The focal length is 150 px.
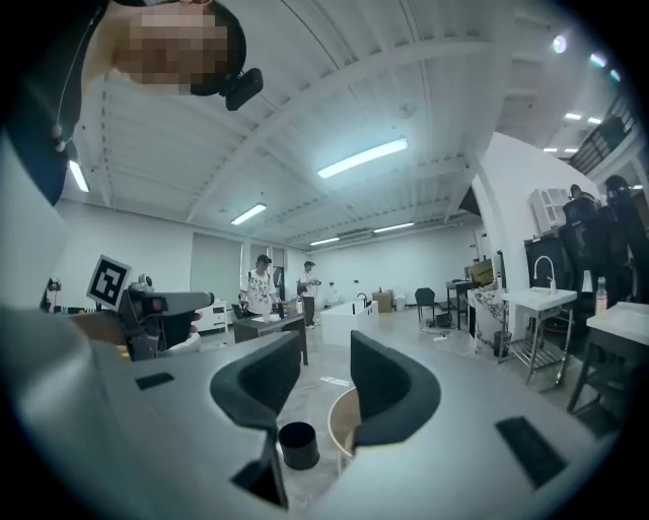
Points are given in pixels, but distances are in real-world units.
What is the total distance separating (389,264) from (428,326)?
254.1 centimetres

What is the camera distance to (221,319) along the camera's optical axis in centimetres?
298.3

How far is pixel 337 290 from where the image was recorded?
5638 millimetres

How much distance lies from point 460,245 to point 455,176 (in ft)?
8.537

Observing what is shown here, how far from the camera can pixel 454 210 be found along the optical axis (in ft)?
10.179

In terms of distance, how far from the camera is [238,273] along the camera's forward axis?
13.041ft

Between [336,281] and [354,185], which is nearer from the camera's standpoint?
[354,185]

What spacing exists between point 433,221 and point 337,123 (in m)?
4.252

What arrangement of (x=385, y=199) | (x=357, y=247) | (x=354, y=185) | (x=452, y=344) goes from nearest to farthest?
1. (x=452, y=344)
2. (x=354, y=185)
3. (x=385, y=199)
4. (x=357, y=247)

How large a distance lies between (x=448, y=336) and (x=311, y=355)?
2198 mm

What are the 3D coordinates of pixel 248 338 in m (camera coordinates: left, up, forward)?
(0.737, -0.790, 1.311)

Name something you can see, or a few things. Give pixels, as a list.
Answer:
- trash bin [299,445]
- table [338,418]

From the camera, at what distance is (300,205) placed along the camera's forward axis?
3234 mm

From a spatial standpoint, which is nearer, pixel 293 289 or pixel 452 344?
pixel 452 344

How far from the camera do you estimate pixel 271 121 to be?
1152 millimetres

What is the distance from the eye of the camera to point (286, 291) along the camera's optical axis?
5.265 metres

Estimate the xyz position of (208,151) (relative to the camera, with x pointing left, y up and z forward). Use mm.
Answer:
(1475, 1357, 1433)

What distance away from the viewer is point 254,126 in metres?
1.275
